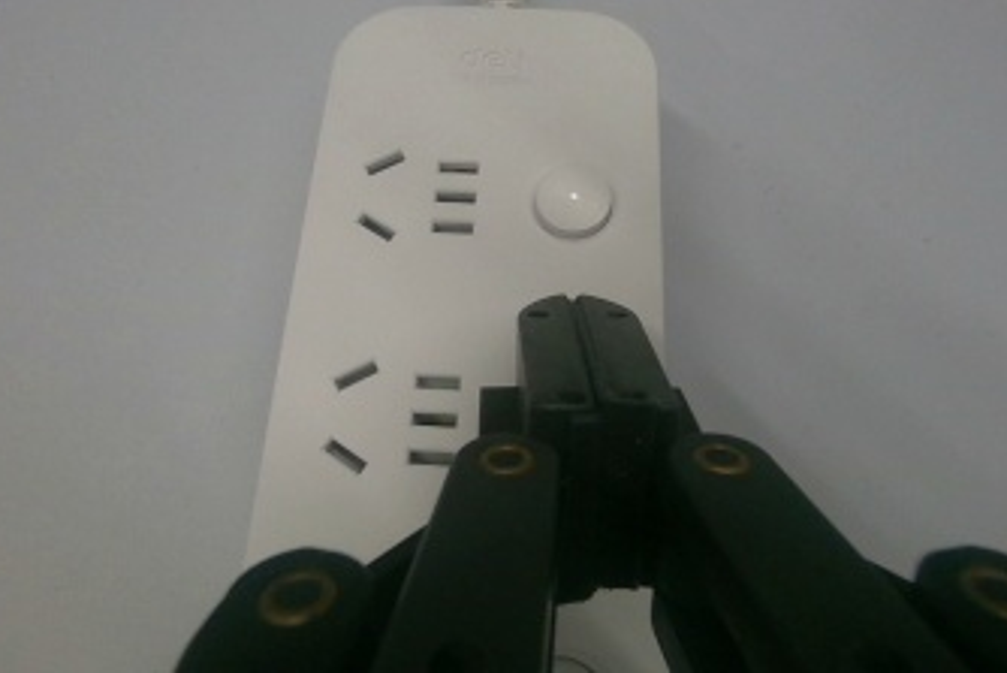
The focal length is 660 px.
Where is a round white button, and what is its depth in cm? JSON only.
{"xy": [574, 194], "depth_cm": 11.6}
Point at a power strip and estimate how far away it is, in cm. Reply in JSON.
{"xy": [483, 209], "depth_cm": 11.6}
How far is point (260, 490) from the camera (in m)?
0.103
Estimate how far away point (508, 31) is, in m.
0.130
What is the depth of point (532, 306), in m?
0.104
